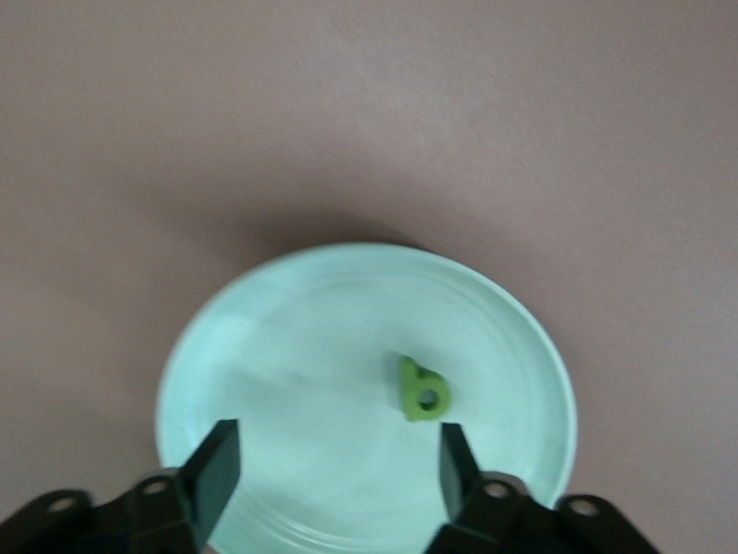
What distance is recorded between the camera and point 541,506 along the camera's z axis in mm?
112

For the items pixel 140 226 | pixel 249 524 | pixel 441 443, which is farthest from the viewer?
pixel 249 524

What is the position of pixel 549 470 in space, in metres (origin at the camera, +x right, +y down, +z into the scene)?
(0.088, 0.095, 0.220)

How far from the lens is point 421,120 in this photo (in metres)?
0.200

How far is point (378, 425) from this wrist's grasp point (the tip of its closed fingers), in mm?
74

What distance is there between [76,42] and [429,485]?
274mm

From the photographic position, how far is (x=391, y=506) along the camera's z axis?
246mm

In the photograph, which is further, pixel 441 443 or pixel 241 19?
pixel 241 19

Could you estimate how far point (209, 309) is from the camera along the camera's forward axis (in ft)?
0.638

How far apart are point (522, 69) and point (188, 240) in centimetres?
17.2

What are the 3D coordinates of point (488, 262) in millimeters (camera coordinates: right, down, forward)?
(56, -8, 215)

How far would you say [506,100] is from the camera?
19.7 centimetres

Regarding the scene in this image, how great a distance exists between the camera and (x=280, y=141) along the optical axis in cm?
20.3

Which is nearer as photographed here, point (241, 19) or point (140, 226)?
point (241, 19)

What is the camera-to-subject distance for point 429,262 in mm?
193

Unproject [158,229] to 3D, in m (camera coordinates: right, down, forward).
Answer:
(-0.103, -0.024, 0.214)

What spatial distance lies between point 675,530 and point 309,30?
32.5cm

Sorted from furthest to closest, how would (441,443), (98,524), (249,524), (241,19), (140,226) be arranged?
(249,524) → (140,226) → (241,19) → (441,443) → (98,524)

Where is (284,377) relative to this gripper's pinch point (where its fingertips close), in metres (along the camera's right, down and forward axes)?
(-0.034, -0.009, 0.063)

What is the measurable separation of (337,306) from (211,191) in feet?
0.264

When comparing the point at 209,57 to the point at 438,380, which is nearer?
the point at 209,57

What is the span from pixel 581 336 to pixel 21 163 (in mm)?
284

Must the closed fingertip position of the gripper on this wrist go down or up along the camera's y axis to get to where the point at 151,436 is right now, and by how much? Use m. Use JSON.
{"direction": "down", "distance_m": 0.027}

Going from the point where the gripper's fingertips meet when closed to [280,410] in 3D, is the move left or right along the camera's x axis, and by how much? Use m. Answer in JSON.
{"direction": "left", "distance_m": 0.037}

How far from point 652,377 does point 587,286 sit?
0.063 meters

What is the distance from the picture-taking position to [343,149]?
0.203 m

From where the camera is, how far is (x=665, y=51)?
0.191m
